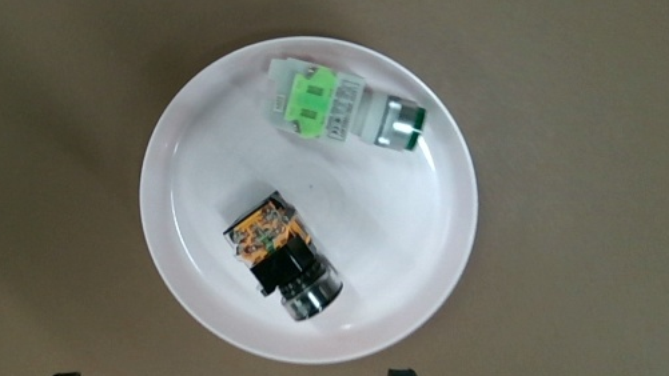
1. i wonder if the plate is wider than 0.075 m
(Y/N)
Y
